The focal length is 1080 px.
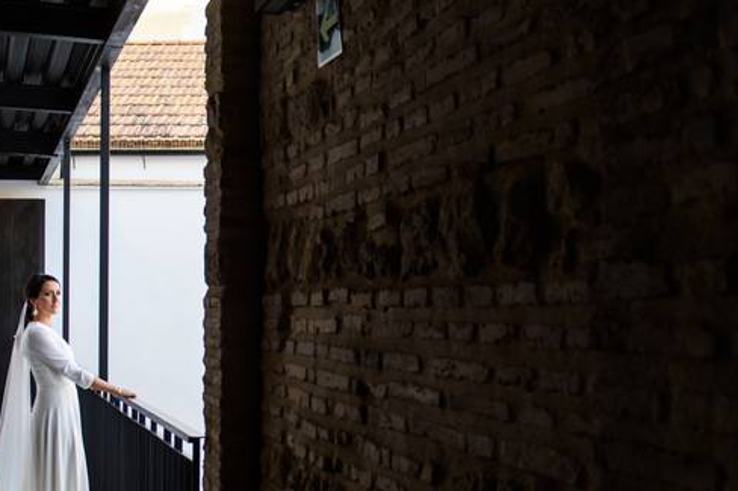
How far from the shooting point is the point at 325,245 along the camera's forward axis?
3.68 metres

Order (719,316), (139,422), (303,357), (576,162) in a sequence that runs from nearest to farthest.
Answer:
(719,316), (576,162), (303,357), (139,422)

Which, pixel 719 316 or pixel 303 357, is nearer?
pixel 719 316

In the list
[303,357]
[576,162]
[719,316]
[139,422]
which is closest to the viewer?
[719,316]

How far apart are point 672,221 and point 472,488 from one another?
970 millimetres

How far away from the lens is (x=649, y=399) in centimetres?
199

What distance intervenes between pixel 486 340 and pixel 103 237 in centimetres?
585

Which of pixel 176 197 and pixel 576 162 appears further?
pixel 176 197

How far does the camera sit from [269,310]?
14.0 ft

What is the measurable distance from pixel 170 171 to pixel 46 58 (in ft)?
20.2

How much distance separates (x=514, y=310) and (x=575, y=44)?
613 mm

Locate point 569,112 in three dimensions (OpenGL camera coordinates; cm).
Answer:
(42, 28, -229)

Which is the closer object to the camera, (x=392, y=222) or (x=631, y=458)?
(x=631, y=458)

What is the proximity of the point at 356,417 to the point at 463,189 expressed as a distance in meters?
1.01

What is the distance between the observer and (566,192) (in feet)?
7.46

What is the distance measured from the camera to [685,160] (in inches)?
75.7

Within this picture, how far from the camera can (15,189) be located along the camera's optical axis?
14417mm

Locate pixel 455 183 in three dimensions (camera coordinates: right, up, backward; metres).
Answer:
(0.22, 0.16, -2.77)

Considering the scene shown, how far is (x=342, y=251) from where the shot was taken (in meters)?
3.55

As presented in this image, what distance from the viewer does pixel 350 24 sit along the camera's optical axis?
138 inches

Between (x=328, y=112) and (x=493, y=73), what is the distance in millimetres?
1165

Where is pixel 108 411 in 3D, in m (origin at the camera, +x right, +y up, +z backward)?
(-1.80, -1.15, -7.38)

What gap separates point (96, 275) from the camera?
1434 centimetres
